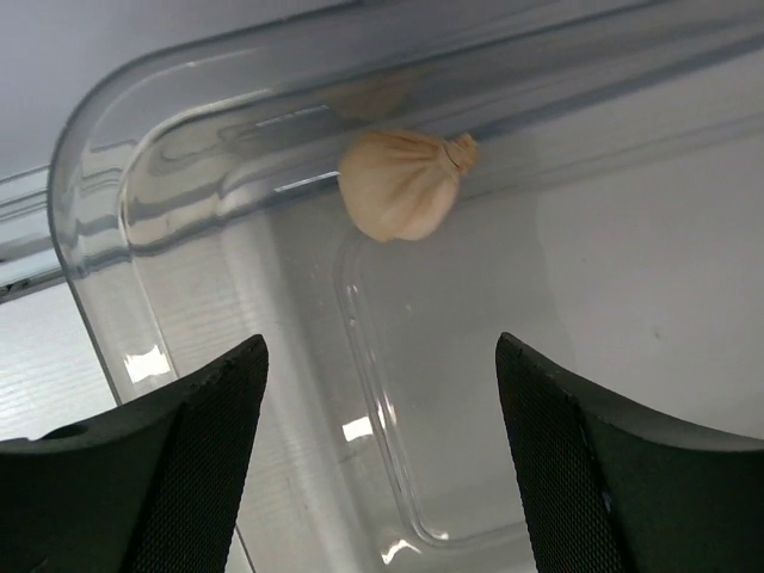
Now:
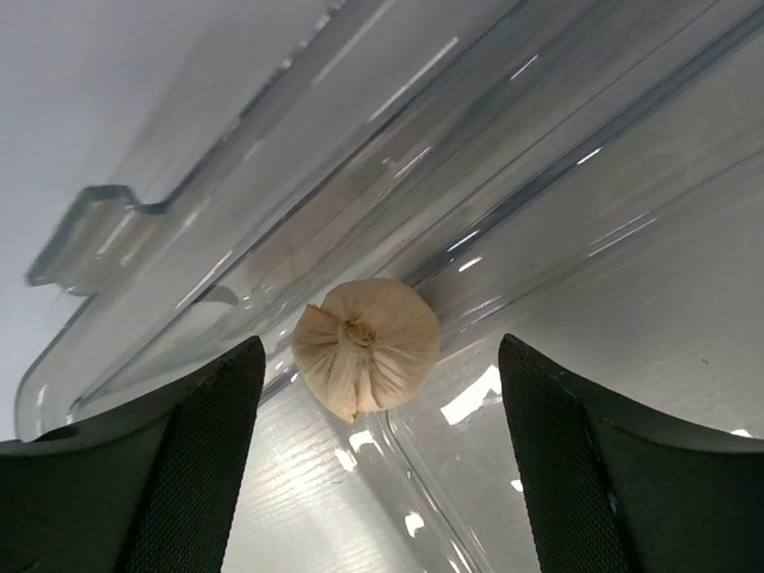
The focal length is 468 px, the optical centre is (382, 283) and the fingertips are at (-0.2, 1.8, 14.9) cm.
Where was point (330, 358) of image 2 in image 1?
[413, 172]
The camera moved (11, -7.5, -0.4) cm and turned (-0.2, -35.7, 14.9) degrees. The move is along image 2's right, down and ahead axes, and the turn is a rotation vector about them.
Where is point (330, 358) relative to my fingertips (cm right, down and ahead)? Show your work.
Match in image 1: (413, 172)
Lens distortion: small
With the camera's turn undone = (413, 172) rotated by (0.2, 35.7, -14.9) degrees = (719, 90)
Shift in x = 719 - 330 = 389 px
Pixels from centre = 719 - 382 = 337 px
Depth = (focal length * move right - pixels from centre * move ahead) / shift = (468 * 11 - 337 * (-0.4)) / 389 = (5148 - (-134.8)) / 389 = 5282.8 / 389 = 13.6 cm
Right of the camera = (x - centre x) * depth / focal length = (330 - 382) * 13.6 / 468 = -1.5 cm
Down from the camera = (y - centre y) * depth / focal length = (358 - 283) * 13.6 / 468 = 2.2 cm
Offset = (right, down, depth) - fingertips = (-1.5, 2.2, 13.6) - (-0.2, 1.8, 14.9) = (-1.3, 0.4, -1.3) cm
Between the fingers? yes
